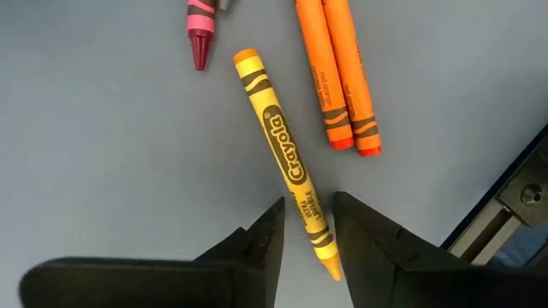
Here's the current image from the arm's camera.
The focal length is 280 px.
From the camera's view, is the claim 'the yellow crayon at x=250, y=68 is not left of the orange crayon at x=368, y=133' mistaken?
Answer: yes
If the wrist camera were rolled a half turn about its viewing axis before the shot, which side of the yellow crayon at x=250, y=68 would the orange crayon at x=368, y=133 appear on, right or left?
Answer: left
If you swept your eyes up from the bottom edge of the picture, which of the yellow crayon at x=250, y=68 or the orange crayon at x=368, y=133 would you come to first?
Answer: the orange crayon
